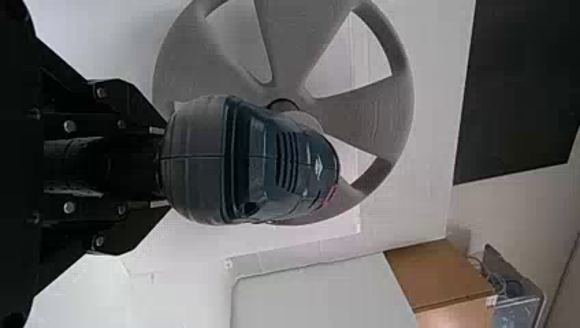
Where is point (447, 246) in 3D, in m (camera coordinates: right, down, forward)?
(0.720, 0.366, 1.332)

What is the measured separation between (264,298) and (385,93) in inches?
44.29

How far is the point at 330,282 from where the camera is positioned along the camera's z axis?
124.5 centimetres

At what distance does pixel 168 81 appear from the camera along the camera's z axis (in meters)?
0.309

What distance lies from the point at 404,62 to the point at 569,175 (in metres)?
1.667

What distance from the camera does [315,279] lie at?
1260 millimetres

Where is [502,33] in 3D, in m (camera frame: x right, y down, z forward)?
(0.762, -0.474, 1.044)

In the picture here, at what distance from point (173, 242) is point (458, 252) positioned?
1.277 metres

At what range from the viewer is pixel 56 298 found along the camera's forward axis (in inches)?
13.43

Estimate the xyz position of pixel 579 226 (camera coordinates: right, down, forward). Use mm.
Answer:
(1556, 323, 1574)

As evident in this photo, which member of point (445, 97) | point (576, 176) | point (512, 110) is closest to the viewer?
point (445, 97)

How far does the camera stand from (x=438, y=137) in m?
1.121

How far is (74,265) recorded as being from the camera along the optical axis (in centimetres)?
37.6

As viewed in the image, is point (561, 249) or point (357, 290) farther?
point (561, 249)

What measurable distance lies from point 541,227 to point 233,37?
1.882 m

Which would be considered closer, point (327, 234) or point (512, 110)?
point (327, 234)

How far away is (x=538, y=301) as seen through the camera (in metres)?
1.157

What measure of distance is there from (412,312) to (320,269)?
1.277 feet

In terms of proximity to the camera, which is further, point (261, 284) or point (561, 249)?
point (561, 249)

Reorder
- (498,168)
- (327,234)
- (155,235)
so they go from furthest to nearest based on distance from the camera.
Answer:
(498,168)
(327,234)
(155,235)

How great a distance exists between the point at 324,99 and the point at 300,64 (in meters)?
0.051

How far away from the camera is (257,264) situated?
1.268m

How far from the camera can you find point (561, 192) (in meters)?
1.449
